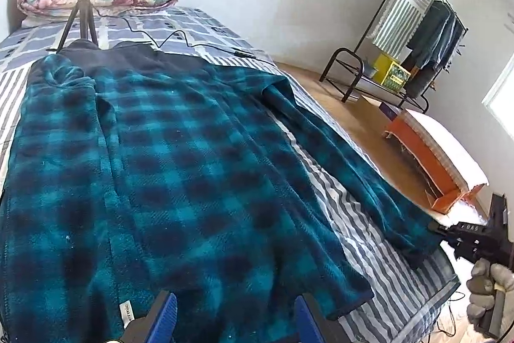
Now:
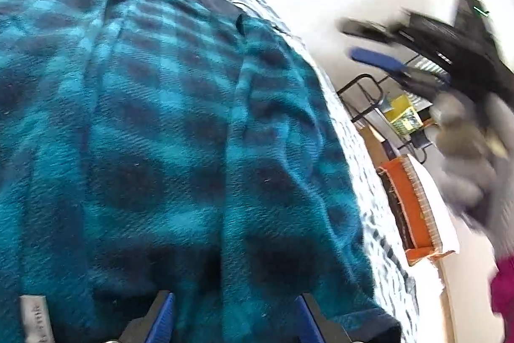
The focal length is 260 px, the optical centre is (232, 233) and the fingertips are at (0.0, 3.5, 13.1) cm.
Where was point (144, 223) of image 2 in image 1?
[180, 258]
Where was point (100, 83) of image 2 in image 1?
[126, 187]
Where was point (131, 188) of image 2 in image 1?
[168, 242]
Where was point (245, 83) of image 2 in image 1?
[221, 137]
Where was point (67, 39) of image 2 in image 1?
[91, 166]
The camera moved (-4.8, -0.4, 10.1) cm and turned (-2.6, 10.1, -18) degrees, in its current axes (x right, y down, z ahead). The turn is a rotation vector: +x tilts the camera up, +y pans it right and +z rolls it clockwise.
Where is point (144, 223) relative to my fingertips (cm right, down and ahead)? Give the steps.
Same point in image 1: (180, 258)
Lens distortion: too large to triangulate
Estimated depth ~ 12.6 cm
Right of the camera ~ -4.5 cm
Down from the camera ~ -0.5 cm
From the fingertips = (right, down, depth) - fingertips = (-4.5, -0.5, 12.6) - (0.0, 3.5, 13.1) = (-4.5, -4.0, -0.5) cm
Would closing now pinch that exact spot? no
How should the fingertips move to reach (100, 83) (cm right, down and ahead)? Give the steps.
Same point in image 1: (126, 187)
Lens distortion: too large to triangulate
Estimated depth ~ 12.7 cm
Right of the camera ~ -8.3 cm
Down from the camera ~ -9.3 cm
From the fingertips = (right, down, depth) - fingertips = (-8.3, -9.3, 12.7) - (0.0, 3.5, 13.1) = (-8.3, -12.8, -0.4) cm
Would closing now pinch that exact spot? no
